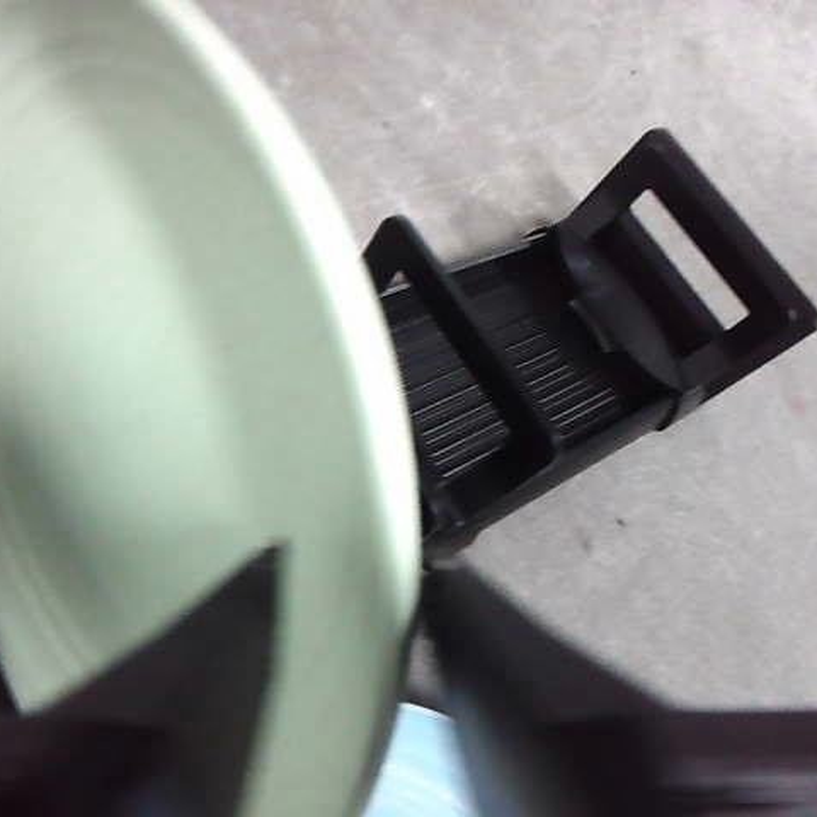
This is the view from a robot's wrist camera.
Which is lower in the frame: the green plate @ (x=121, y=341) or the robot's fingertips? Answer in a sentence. In the frame, the robot's fingertips appear lower than the green plate @ (x=121, y=341).
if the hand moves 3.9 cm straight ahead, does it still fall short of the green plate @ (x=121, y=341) Yes.
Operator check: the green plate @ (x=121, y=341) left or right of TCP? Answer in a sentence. Aligning the TCP with the green plate @ (x=121, y=341) requires a shift to the left.
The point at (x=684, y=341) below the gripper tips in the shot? No.
